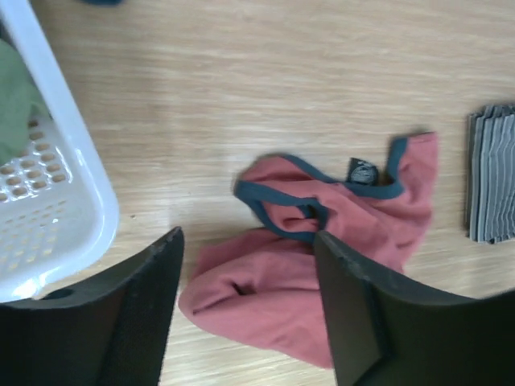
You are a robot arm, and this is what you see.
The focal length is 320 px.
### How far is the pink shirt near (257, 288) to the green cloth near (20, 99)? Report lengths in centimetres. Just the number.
24.1

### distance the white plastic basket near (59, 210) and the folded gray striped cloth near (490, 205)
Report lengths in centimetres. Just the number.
50.5

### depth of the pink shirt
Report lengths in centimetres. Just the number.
27.0

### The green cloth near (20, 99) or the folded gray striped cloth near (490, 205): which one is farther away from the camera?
folded gray striped cloth

